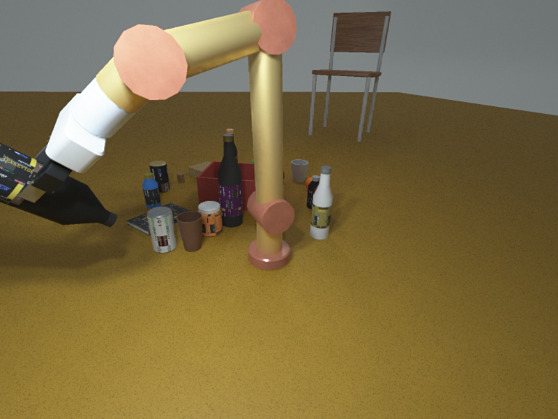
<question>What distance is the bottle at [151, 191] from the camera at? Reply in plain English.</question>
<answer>It's about 106.7 cm away.</answer>
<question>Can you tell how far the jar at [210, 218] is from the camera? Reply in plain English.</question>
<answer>I'd say 90.0 cm.</answer>
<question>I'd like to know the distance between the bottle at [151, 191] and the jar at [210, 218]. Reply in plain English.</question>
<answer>Approximately 32.0 cm.</answer>
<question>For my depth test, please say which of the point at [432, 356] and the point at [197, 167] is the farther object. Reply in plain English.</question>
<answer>The point at [197, 167] is farther.</answer>
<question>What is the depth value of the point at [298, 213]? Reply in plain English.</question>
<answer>Close to 110.1 cm.</answer>
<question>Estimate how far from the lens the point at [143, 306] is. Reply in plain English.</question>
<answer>Roughly 66.6 cm.</answer>
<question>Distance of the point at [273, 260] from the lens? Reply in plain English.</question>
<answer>78.0 cm or so.</answer>
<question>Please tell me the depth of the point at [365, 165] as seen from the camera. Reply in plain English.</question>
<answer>164.4 cm from the camera.</answer>
